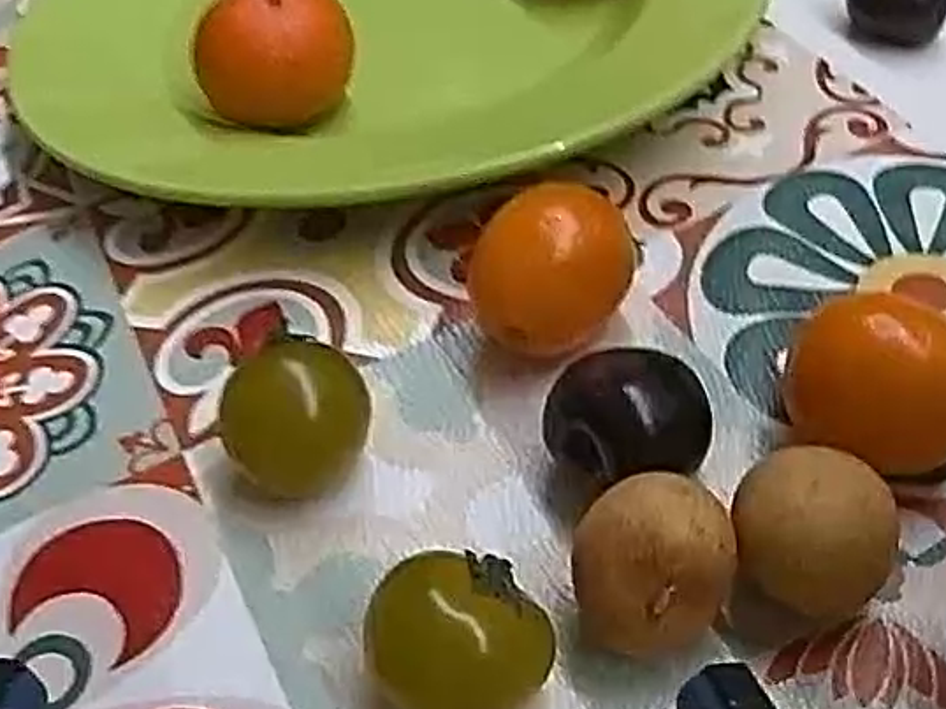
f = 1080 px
Versus the green tomato at <454, 643>, is the green plate at <482, 71> closer or farther in camera depth?
farther
Toward the orange at <551, 261>, how far does the green plate at <482, 71> need to go in each camera direction: left/right, up/down, forward/back? (Unit: centimeters)
right 0.3 cm, down 6.0 cm and back 7.7 cm
is the orange at <551, 261> less than 2 cm across
True or false?
false
Which way, up or down in the image, would the orange at <551, 261> have to slide to end up at the green tomato at <454, 643>?
down
